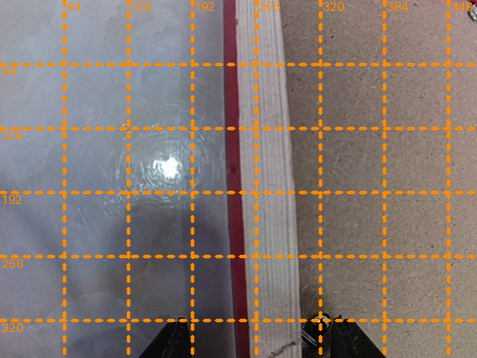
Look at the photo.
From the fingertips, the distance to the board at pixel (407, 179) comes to seven centimetres.
